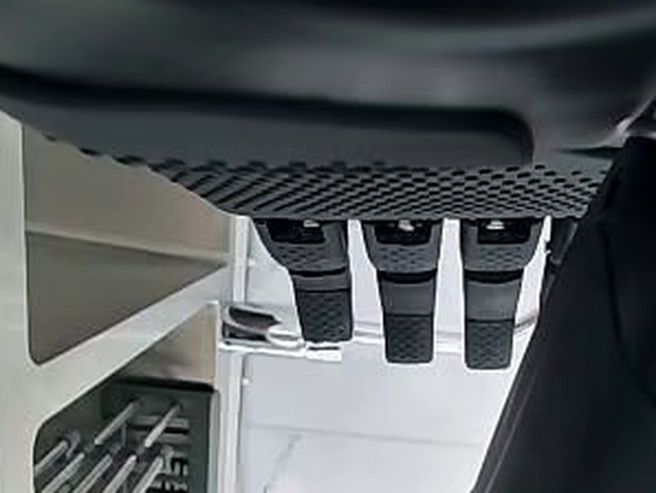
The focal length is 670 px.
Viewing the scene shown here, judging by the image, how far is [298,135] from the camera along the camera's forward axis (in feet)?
0.233

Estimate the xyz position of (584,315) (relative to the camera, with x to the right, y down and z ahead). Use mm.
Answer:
(23, 6, 58)

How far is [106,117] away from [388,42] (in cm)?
2.9

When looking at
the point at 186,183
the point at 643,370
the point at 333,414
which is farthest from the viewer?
the point at 333,414

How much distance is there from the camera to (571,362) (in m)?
0.059

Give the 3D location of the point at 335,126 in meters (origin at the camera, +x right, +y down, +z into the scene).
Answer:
(0.001, -0.011, 0.068)

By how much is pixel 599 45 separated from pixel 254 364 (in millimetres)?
690

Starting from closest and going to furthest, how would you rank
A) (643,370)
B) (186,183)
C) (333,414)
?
(643,370)
(186,183)
(333,414)

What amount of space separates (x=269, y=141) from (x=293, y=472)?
2.343 ft

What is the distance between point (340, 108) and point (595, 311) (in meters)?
0.030

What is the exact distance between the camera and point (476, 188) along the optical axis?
0.301ft

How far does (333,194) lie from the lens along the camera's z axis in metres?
0.098

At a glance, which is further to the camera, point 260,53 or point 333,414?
point 333,414

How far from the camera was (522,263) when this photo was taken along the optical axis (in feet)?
0.497

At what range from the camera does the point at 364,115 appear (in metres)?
0.066

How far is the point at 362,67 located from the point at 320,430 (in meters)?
0.703

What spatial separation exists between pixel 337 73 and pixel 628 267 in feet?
0.099

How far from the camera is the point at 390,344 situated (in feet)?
0.611

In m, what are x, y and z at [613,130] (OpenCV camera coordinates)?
(0.027, -0.011, 0.061)

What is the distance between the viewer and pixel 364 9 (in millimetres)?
56

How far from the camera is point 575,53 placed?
0.053 metres

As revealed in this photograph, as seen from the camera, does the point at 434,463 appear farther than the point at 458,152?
Yes

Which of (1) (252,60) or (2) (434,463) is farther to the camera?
(2) (434,463)
